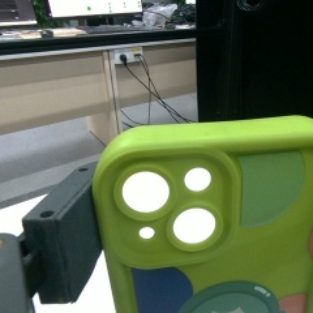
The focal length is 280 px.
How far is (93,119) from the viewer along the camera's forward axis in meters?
2.157

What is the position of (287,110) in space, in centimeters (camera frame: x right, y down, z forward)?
(61.3, -21.7, 125.3)

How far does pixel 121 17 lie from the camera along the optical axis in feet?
6.238

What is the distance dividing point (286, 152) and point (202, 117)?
1.497 metres

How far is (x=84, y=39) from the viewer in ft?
3.488

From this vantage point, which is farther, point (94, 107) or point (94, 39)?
point (94, 107)

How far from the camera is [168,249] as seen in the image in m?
0.082

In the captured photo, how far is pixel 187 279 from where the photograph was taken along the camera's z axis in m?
0.086

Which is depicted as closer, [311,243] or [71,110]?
[311,243]

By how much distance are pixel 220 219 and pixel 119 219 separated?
2.9cm

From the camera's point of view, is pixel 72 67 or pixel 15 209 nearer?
pixel 15 209

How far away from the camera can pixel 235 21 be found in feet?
4.169

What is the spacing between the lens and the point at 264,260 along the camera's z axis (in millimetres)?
84

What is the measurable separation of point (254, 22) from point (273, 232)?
54.73 inches

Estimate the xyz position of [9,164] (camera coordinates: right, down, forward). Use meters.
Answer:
(-0.926, 0.054, 1.954)

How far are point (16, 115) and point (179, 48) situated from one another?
3.254ft

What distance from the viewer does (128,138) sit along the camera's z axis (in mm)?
78
